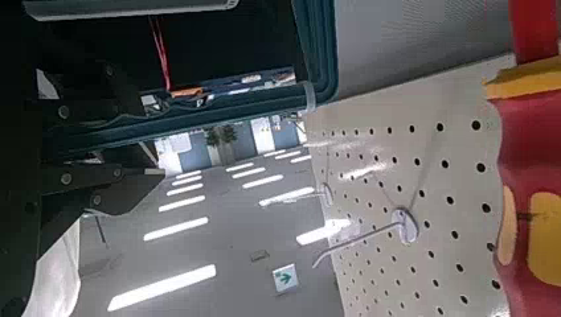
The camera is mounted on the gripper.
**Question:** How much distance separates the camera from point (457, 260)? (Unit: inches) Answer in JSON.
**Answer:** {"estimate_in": 9.0}

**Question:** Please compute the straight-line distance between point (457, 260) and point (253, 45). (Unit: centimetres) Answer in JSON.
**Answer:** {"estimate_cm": 156.1}

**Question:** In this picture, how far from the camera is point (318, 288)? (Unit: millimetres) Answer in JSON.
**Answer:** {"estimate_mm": 2791}

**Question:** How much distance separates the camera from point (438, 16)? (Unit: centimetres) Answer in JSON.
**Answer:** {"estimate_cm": 22.2}

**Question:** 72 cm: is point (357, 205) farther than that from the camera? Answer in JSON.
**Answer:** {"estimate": false}

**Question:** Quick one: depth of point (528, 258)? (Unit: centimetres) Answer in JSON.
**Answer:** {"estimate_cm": 8.2}

